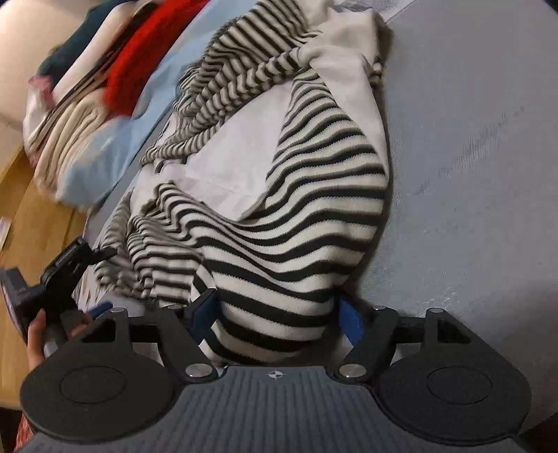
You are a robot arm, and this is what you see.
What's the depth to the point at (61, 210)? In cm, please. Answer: Around 100.0 cm
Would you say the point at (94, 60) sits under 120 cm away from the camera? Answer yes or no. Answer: Yes
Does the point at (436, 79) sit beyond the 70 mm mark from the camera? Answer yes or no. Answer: Yes
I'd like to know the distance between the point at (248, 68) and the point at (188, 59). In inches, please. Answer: Around 19.9 in
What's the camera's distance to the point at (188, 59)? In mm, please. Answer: Around 623 mm
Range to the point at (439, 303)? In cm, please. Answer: Around 12.7 cm
